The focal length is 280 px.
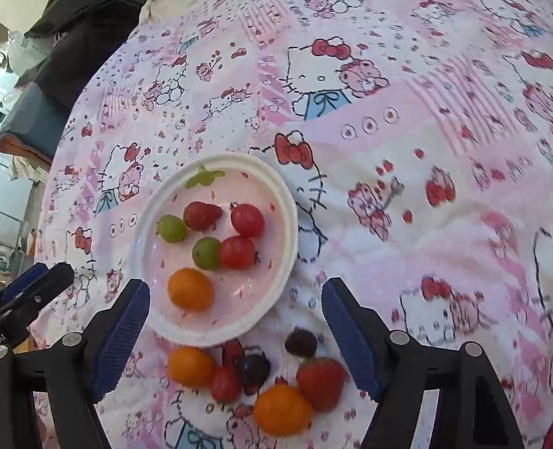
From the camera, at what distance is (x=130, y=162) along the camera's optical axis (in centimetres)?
36.3

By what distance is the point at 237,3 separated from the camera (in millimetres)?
448

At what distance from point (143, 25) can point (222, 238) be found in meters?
0.744

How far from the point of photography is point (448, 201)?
189mm

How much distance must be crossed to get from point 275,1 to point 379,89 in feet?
0.997

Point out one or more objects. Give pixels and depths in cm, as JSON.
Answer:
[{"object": "plate", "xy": [283, 198], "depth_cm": 24.7}]

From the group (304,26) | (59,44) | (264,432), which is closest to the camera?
(264,432)

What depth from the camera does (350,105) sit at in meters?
0.251

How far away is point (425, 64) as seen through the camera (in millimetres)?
224

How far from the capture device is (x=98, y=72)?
471 mm

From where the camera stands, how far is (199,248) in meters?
0.255

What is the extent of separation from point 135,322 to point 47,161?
1.946ft

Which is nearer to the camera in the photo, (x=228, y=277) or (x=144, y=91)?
(x=228, y=277)

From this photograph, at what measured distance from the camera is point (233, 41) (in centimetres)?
38.7

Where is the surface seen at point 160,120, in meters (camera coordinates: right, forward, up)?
(-0.179, 0.389, 0.164)

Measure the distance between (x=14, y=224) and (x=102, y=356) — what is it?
278.6 cm

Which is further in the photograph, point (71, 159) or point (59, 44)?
point (59, 44)

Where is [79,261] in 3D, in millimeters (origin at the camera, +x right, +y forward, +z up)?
(-282, 330, -59)
